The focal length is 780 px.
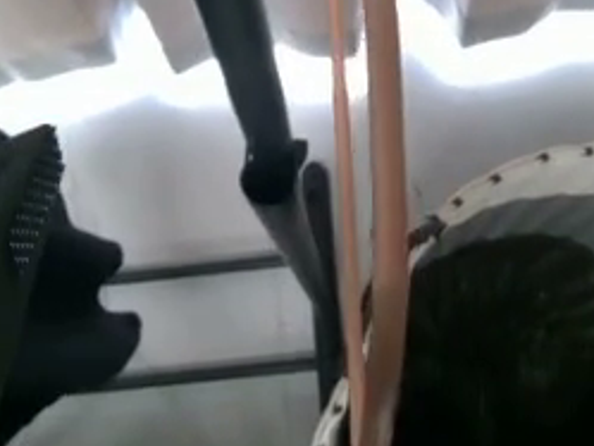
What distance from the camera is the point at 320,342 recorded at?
111.4cm

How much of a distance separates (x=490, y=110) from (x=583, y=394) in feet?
1.399

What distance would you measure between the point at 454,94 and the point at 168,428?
2.097ft

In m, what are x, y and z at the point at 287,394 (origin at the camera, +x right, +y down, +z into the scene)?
(-0.014, 0.239, 1.113)

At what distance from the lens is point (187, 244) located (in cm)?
115.3

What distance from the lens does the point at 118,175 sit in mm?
1173

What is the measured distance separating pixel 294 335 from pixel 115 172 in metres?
0.364

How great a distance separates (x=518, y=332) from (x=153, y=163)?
0.577 meters

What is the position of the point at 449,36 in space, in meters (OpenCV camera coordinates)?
(0.223, -0.274, 1.116)

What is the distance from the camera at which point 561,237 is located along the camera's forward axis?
92.4cm

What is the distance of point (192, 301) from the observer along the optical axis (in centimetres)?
114.1

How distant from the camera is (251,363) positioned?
1123mm

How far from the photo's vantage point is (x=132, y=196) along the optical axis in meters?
1.168

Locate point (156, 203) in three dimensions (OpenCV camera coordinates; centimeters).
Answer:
(-21.2, -3.1, 116.4)

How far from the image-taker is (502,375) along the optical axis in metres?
1.022

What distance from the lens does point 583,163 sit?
0.701 m
